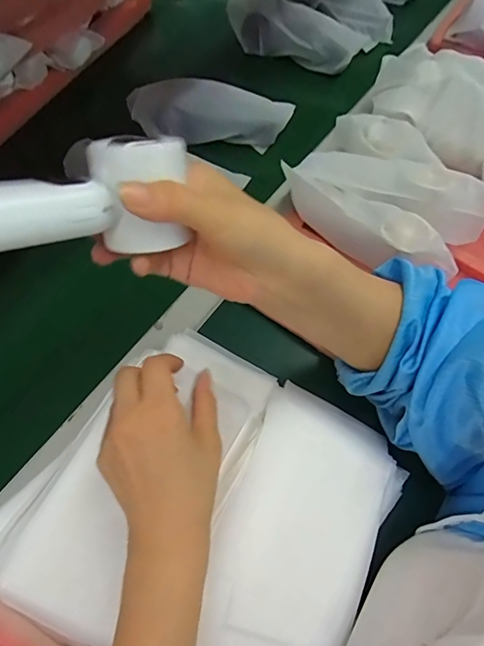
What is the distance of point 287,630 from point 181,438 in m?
0.18

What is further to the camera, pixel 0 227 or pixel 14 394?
pixel 14 394

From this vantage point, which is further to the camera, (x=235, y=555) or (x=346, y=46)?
(x=346, y=46)

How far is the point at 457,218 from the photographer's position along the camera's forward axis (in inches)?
19.51

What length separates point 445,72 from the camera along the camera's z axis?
57.3 centimetres

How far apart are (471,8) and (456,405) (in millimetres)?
620

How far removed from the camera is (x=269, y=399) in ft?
1.31

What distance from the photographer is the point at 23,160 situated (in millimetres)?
657

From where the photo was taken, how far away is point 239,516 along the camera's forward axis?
0.34m

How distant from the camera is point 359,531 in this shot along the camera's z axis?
344mm

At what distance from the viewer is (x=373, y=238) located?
47.3 cm

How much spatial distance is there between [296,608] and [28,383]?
40.1 centimetres

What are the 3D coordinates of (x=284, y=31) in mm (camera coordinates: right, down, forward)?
(57, -400, 674)

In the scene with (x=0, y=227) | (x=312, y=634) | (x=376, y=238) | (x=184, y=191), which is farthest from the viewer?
(x=376, y=238)

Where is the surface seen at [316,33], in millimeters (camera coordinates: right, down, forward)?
(100, -390, 665)

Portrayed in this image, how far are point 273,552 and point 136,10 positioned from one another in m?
0.78

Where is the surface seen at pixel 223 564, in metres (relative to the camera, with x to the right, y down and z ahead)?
(-0.015, 0.195, 0.323)

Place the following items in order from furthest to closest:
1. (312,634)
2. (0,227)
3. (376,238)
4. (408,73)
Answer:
(408,73) > (376,238) > (312,634) > (0,227)

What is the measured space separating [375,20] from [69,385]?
69.2 cm

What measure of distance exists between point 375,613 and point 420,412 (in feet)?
0.51

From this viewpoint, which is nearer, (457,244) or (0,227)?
(0,227)

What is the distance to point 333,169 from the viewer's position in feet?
1.66

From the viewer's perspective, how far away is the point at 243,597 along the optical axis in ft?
1.02
